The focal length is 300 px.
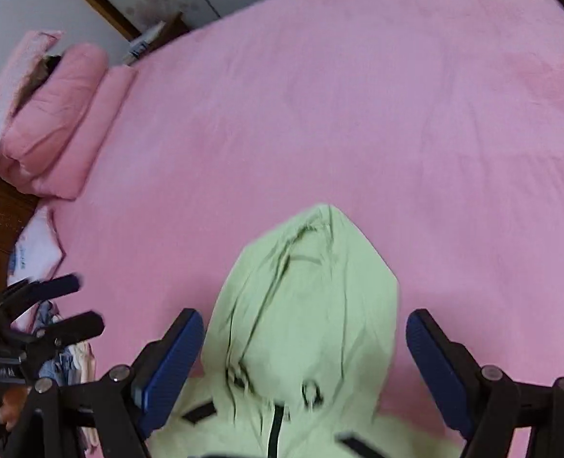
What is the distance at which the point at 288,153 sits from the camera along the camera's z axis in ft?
1.47

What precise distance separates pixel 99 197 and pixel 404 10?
904 mm

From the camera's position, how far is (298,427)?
0.28m

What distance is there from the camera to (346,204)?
371 millimetres

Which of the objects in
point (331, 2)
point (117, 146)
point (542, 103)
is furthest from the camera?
point (117, 146)

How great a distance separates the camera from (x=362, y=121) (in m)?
0.40

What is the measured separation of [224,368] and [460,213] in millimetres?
343

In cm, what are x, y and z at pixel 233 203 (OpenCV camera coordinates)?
(-7.8, -4.1, 46.7)

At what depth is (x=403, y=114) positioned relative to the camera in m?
0.37

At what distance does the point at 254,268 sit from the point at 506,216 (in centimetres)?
31.5

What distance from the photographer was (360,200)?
364mm

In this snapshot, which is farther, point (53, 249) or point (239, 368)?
point (53, 249)

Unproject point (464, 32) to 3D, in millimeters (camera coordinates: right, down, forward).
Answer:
(319, -355, 366)

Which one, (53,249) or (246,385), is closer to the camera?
(246,385)

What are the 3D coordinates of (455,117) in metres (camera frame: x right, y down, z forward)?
(0.234, -0.154, 0.332)

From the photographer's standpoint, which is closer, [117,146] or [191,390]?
[191,390]

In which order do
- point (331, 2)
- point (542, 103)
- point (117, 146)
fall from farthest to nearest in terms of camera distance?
1. point (117, 146)
2. point (331, 2)
3. point (542, 103)

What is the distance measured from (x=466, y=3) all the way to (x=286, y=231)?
1.967ft

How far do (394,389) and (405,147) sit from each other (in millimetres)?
296

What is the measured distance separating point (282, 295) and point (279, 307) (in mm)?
15

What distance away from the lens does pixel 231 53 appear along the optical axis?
2.180 ft

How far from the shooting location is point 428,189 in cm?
32.3

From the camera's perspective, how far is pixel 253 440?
30.2 cm
